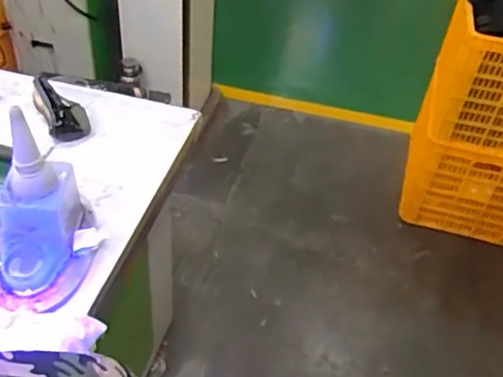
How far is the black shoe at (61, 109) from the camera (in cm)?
124.1
